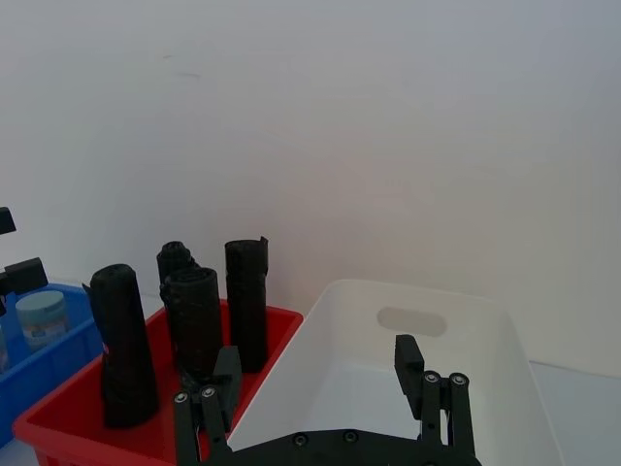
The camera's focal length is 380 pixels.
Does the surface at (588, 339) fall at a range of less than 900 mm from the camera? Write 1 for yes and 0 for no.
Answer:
1
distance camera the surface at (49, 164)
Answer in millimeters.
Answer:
624
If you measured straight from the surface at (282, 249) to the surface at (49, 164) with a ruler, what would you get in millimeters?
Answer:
420
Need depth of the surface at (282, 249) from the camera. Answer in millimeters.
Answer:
549
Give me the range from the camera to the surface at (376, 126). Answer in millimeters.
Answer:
453
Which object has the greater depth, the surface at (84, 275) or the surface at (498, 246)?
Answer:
surface at (84, 275)
